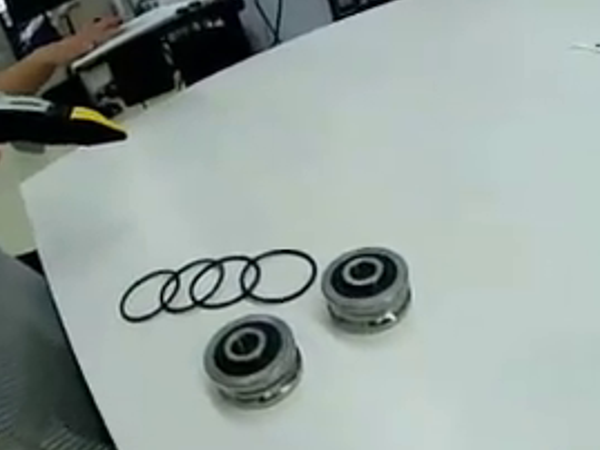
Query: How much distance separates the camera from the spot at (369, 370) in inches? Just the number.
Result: 7.7
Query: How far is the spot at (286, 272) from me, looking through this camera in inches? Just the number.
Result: 10.4
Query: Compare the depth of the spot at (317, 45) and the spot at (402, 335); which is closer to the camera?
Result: spot at (402, 335)
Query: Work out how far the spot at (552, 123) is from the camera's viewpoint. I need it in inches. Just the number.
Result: 12.7
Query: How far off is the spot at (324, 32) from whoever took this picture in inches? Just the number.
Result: 29.5
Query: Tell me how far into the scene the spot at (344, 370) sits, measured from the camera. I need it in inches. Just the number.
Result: 7.8
